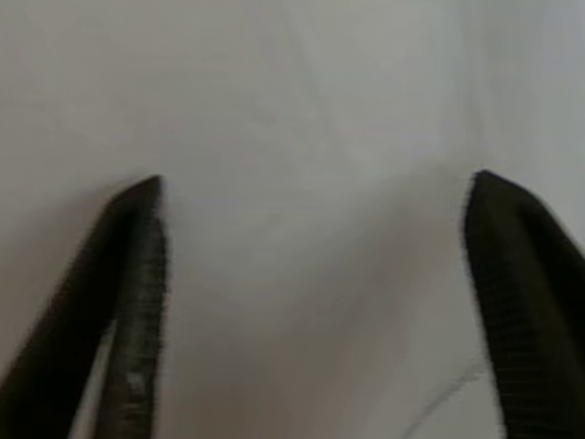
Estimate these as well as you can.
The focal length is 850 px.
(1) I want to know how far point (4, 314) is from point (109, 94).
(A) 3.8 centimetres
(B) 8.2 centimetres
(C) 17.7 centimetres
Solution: (A)
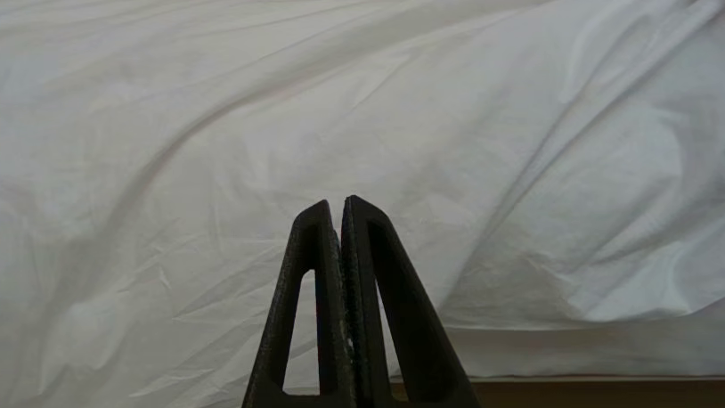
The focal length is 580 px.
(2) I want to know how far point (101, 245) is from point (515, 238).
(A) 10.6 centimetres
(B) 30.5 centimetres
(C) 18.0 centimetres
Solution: (B)
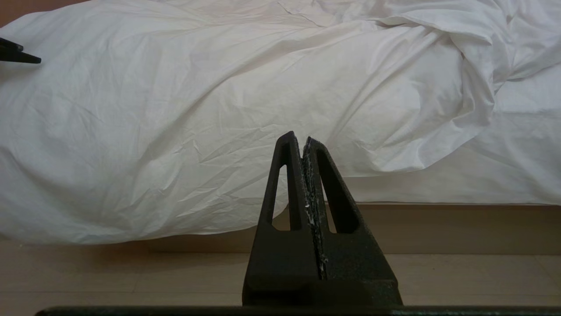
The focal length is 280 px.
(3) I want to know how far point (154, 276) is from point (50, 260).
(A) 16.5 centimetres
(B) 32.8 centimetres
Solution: (B)
